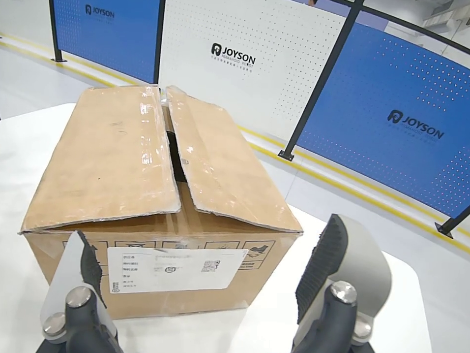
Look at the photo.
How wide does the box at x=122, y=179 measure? 0.273 meters
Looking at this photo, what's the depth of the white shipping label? 0.237 meters
